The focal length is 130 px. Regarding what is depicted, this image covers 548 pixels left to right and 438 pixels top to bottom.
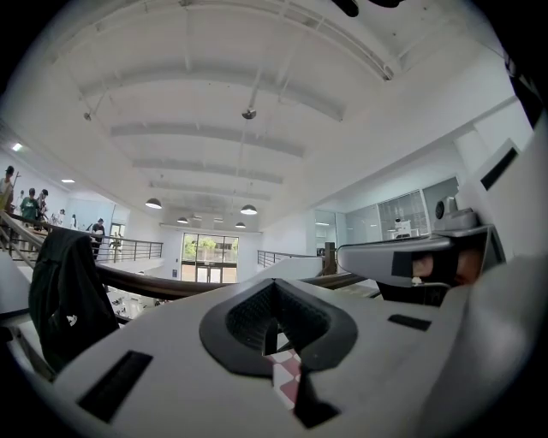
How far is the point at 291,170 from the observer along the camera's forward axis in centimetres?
381.2

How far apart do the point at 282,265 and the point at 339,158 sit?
2151 millimetres

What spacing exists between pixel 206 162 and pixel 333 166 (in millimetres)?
3451

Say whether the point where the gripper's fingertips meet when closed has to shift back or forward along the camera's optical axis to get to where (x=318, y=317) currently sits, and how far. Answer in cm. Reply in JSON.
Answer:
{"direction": "back", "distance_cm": 5.2}

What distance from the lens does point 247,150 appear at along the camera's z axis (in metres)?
3.031

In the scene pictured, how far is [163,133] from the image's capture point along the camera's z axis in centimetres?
215.9

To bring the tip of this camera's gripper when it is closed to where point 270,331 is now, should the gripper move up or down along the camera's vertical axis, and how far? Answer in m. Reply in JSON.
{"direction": "down", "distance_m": 0.449}

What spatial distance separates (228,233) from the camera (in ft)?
20.735

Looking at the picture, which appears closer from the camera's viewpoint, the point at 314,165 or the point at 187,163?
the point at 314,165

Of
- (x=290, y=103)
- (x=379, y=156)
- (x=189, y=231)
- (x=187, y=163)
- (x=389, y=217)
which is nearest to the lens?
(x=379, y=156)

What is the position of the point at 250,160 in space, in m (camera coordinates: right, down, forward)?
(-0.629, -1.601, 3.429)

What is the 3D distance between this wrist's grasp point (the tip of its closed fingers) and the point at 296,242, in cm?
363.7

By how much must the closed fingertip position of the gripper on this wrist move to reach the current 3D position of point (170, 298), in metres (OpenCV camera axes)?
(-0.394, 0.257, 0.253)

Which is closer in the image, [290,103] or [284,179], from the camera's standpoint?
[290,103]

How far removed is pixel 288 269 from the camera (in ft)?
6.301

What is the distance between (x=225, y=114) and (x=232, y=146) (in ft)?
2.882

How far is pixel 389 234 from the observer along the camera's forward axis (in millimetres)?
2735

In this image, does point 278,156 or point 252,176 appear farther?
point 252,176

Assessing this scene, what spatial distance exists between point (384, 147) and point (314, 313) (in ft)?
7.186

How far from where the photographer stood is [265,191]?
490.4cm

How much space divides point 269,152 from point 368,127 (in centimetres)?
229.0

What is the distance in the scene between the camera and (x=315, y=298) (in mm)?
69

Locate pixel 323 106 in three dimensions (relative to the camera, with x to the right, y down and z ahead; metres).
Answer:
(0.873, -1.923, 1.745)

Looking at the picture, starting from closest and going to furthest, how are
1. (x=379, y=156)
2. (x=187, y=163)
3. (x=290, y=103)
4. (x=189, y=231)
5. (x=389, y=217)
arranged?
(x=379, y=156), (x=290, y=103), (x=389, y=217), (x=187, y=163), (x=189, y=231)

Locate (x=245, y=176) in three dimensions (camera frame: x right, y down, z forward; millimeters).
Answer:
(-891, -1317, 4029)

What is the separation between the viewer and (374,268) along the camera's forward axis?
78 millimetres

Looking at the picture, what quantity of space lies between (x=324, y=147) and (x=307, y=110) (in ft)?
2.869
